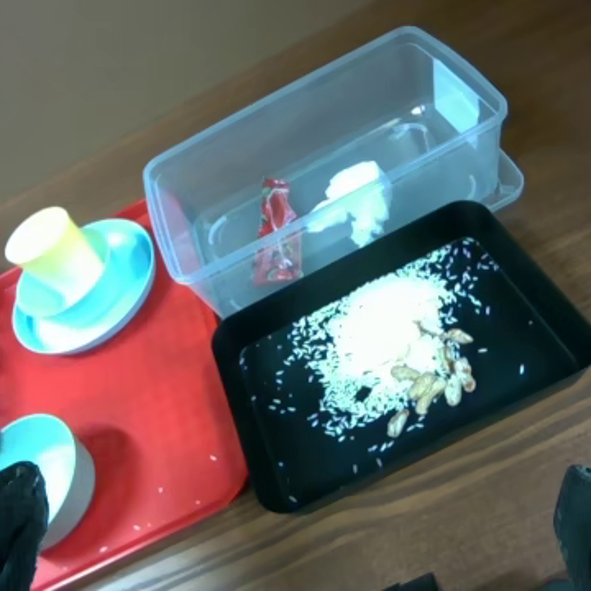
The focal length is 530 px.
distance, fingertips to the black tray @ 532,350 (metres) ... 0.365
distance, fingertips to the small red wrapper @ 278,260 (metres) ... 0.370
